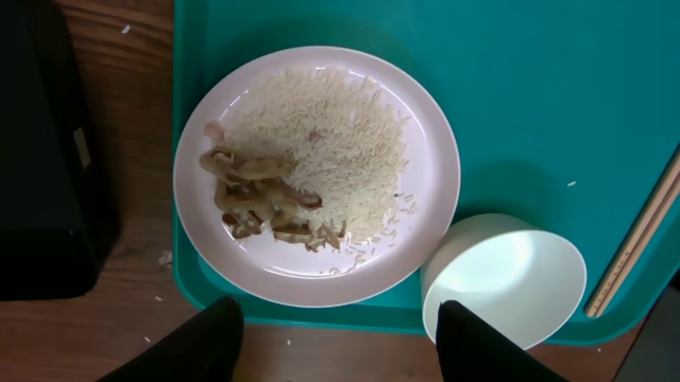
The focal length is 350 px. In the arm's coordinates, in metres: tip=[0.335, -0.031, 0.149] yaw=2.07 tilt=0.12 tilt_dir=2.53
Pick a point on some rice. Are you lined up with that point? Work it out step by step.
Rice: at (318, 143)
Spot straight below the gripper: (317, 162)
Error right in the image ≈ 0.000 m
Error up in the image ≈ 0.011 m
Image right, in the arm's axes = (cos(yaw), sin(yaw)) = (cos(2.07), sin(2.07)) = (-0.479, 0.878)
Image up, in the arm's axes = (-sin(yaw), cos(yaw)) = (-0.878, -0.479)
Move = error right × image right + error up × image up = 0.000 × (-0.479, 0.878) + 0.011 × (-0.878, -0.479) = (-0.010, -0.005) m
New position = tip + move = (0.335, -0.031) + (-0.010, -0.005) = (0.325, -0.036) m
Distance to move = √((-0.010)² + (-0.005)²) = 0.011 m
Lined up (within 0.02 m)? 0.011 < 0.02, so yes
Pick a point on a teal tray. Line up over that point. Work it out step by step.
Teal tray: at (510, 86)
Spot straight below the gripper: (317, 162)
Error right in the image ≈ 0.130 m
Error up in the image ≈ 0.046 m
Image right, in the arm's axes = (cos(yaw), sin(yaw)) = (cos(2.07), sin(2.07)) = (-0.479, 0.878)
Image up, in the arm's axes = (-sin(yaw), cos(yaw)) = (-0.878, -0.479)
Move = error right × image right + error up × image up = 0.130 × (-0.479, 0.878) + 0.046 × (-0.878, -0.479) = (-0.103, 0.092) m
New position = tip + move = (0.335, -0.031) + (-0.103, 0.092) = (0.232, 0.061) m
Distance to move = √((-0.103)² + 0.092²) = 0.138 m
Lined up already (within 0.02 m)? 0.138 ≥ 0.02, so no
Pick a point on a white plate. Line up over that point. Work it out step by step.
White plate: at (436, 181)
Spot straight below the gripper: (317, 162)
Error right in the image ≈ 0.082 m
Error up in the image ≈ -0.019 m
Image right, in the arm's axes = (cos(yaw), sin(yaw)) = (cos(2.07), sin(2.07)) = (-0.479, 0.878)
Image up, in the arm's axes = (-sin(yaw), cos(yaw)) = (-0.878, -0.479)
Move = error right × image right + error up × image up = 0.082 × (-0.479, 0.878) + (-0.019) × (-0.878, -0.479) = (-0.023, 0.081) m
New position = tip + move = (0.335, -0.031) + (-0.023, 0.081) = (0.312, 0.050) m
Distance to move = √((-0.023)² + 0.081²) = 0.084 m
Lined up already (within 0.02 m)? 0.084 ≥ 0.02, so no
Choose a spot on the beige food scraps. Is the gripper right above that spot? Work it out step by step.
Beige food scraps: at (260, 196)
Spot straight below the gripper: (317, 162)
Error right in the image ≈ -0.037 m
Error up in the image ≈ -0.021 m
Image right, in the arm's axes = (cos(yaw), sin(yaw)) = (cos(2.07), sin(2.07)) = (-0.479, 0.878)
Image up, in the arm's axes = (-sin(yaw), cos(yaw)) = (-0.878, -0.479)
Move = error right × image right + error up × image up = -0.037 × (-0.479, 0.878) + (-0.021) × (-0.878, -0.479) = (0.036, -0.022) m
New position = tip + move = (0.335, -0.031) + (0.036, -0.022) = (0.371, -0.053) m
Distance to move = √(0.036² + (-0.022)²) = 0.042 m
Lined up (within 0.02 m)? 0.042 ≥ 0.02, so no
